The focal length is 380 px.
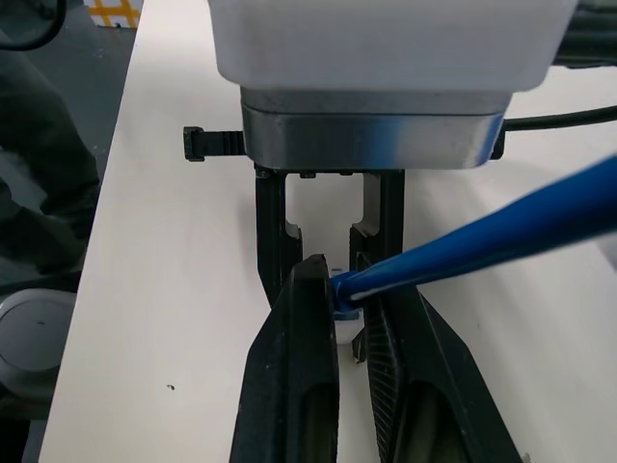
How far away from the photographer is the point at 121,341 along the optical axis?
0.157 metres

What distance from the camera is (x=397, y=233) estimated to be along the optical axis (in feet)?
0.406

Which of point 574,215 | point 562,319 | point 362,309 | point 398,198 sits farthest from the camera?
point 562,319

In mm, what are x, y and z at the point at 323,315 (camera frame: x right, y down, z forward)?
(4, 15, 71)

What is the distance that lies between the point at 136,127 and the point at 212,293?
12.6cm

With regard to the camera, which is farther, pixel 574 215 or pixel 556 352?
pixel 556 352

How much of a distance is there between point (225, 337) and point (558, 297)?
0.469ft

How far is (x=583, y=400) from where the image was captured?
140 mm

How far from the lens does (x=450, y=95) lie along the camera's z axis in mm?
63

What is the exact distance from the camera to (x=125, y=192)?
0.201 meters

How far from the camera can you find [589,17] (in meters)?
0.070

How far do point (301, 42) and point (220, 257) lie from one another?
0.444 feet

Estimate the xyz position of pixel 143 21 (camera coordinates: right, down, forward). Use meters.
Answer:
(-0.130, -0.174, 0.302)

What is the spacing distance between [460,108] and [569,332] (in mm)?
135

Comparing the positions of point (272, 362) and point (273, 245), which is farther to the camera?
point (273, 245)

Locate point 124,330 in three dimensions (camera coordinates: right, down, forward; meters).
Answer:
(-0.076, 0.039, 0.160)

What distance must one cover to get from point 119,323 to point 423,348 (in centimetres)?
14.0

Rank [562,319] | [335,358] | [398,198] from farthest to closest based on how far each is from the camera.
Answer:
[562,319], [398,198], [335,358]

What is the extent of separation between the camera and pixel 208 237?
185 millimetres

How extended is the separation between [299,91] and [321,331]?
0.135ft

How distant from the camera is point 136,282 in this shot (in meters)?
0.172

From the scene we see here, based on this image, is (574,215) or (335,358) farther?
(335,358)

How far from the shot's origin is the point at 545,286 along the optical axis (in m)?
0.166
